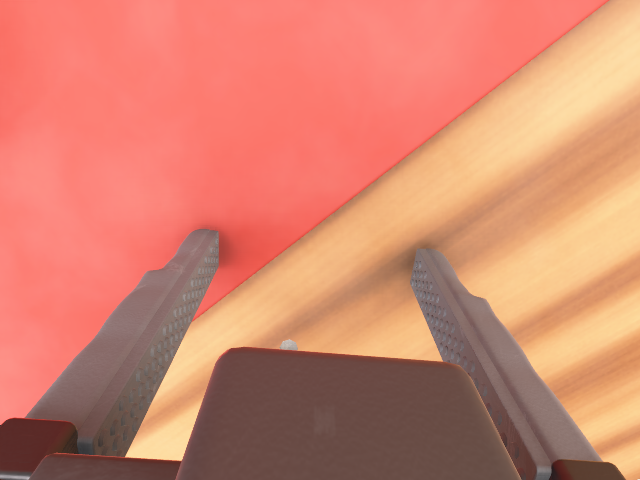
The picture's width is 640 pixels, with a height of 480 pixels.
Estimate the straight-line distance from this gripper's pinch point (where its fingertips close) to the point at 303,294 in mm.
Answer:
24

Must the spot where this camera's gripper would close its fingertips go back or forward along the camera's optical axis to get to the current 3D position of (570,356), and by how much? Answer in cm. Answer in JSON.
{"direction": "forward", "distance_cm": 2.9}

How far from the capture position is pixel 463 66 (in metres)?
0.14

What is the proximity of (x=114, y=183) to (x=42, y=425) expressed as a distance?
0.348ft

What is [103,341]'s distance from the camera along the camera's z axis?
0.10 m

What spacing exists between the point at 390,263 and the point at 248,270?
0.06 metres

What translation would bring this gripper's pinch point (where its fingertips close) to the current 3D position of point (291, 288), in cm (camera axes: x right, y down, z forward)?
(-1.2, 1.5, 1.4)

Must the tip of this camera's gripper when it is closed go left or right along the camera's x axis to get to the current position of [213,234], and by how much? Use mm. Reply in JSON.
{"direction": "left", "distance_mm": 40}

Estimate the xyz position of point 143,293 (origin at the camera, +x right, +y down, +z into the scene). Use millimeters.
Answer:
(-50, 15, 115)

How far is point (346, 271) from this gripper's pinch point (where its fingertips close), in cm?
1.8

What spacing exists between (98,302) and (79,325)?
1.6cm

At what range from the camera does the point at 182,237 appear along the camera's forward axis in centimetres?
16.5

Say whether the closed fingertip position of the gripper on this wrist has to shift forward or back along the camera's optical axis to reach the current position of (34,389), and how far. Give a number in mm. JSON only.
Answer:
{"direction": "forward", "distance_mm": 27}

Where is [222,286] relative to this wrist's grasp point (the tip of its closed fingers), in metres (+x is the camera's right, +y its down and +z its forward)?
(-0.041, 0.013, 0.005)

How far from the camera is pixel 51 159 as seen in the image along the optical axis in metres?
0.15

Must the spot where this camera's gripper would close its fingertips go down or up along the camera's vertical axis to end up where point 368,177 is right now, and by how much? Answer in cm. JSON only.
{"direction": "up", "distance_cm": 3.1}

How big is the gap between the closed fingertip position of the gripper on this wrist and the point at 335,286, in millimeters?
21

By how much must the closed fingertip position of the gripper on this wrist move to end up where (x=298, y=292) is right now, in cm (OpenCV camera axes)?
(-0.8, 1.6, 1.5)

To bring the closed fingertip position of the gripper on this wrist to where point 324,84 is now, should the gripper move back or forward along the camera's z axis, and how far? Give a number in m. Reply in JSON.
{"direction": "back", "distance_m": 0.026}

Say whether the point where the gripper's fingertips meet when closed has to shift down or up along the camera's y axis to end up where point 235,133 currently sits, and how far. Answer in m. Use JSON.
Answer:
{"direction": "up", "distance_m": 0.046}
